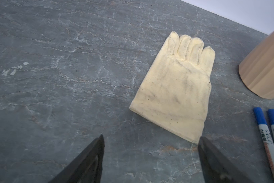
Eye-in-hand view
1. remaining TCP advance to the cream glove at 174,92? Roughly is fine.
0.13 m.
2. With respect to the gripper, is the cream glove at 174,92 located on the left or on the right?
Right.
